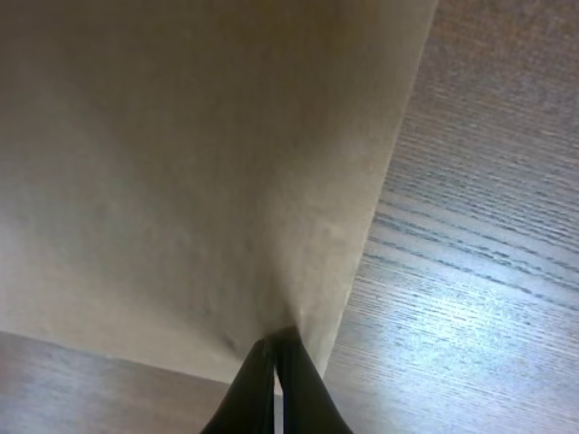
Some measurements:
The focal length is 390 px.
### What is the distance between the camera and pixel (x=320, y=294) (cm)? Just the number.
20.7

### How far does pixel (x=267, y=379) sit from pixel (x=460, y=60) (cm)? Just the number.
14.1

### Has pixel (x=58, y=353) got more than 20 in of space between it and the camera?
Nope.

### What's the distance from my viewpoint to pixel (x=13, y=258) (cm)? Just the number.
21.3

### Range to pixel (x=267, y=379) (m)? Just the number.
0.072

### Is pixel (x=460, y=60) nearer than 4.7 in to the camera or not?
Nope.

